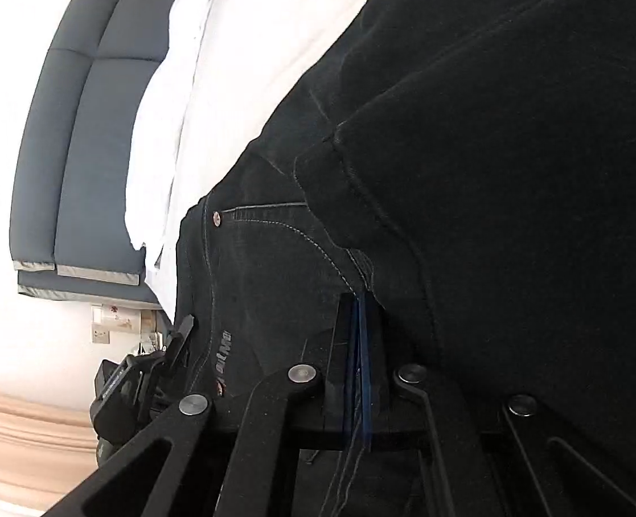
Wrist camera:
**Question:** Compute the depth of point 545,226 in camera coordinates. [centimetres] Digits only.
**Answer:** 7.2

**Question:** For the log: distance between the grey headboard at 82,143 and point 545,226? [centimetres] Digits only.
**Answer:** 201.8

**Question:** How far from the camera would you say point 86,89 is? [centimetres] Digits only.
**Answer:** 142.8

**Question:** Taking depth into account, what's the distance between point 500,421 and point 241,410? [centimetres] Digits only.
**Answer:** 5.7

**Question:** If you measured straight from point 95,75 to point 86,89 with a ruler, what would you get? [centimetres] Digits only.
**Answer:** 8.8

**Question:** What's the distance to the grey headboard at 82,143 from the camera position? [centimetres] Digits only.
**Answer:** 149.3

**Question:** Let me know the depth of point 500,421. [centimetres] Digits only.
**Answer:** 6.4

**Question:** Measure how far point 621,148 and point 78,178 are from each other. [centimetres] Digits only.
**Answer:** 204.4

